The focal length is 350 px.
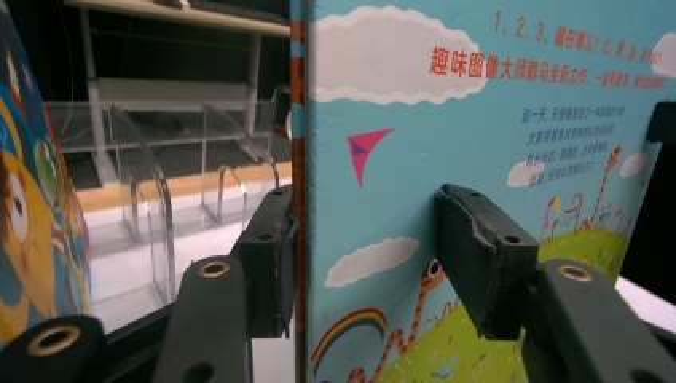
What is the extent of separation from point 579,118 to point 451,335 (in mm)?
114

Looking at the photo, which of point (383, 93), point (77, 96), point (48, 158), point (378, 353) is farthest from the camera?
point (77, 96)

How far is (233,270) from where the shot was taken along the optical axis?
6.7cm

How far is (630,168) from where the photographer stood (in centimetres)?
21.4

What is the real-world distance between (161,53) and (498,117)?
6.432 ft

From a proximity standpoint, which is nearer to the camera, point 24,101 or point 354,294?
point 354,294

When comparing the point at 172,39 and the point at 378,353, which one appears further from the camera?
the point at 172,39

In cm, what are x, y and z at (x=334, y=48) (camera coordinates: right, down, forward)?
(-0.1, -2.8, 6.6)

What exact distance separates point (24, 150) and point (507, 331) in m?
0.243

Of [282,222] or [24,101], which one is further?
[24,101]

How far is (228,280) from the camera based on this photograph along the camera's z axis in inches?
2.55

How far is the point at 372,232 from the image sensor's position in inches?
3.36

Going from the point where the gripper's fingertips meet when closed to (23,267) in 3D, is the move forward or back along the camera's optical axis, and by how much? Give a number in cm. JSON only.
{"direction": "forward", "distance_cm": 3.3}

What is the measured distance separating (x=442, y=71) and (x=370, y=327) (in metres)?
0.069

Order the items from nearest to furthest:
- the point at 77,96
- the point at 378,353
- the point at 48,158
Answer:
the point at 378,353 < the point at 48,158 < the point at 77,96

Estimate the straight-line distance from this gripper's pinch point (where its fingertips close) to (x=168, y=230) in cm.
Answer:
16.7

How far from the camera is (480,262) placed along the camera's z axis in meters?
0.077

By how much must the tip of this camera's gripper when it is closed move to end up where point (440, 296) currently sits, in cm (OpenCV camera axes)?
(2.5, 2.7, 0.2)

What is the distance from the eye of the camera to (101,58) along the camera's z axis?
1.557 meters

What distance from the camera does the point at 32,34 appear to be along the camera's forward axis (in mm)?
1136

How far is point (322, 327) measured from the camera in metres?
0.083

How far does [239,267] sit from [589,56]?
0.521 feet

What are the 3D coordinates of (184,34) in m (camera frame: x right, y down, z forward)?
(-0.765, -0.781, 1.703)

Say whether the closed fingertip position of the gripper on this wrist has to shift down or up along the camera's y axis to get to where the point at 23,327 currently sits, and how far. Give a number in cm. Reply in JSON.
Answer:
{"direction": "down", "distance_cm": 4.5}

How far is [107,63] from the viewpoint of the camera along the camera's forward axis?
5.203ft

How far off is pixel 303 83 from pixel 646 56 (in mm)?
210

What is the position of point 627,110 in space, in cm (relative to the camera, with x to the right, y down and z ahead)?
(15.8, -4.4, 18.8)
